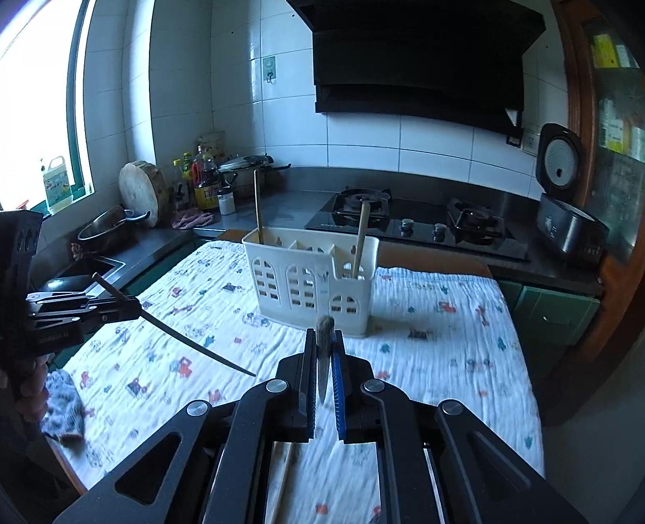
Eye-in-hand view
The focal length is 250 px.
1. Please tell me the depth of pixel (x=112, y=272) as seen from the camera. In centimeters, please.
60.3 centimeters
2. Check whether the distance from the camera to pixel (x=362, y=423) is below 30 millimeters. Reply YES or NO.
NO
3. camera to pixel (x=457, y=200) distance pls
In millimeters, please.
886 millimeters
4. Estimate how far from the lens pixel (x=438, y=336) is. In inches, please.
14.6 inches
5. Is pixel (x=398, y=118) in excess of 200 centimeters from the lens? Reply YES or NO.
NO
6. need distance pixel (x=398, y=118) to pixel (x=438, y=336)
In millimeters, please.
939 millimeters
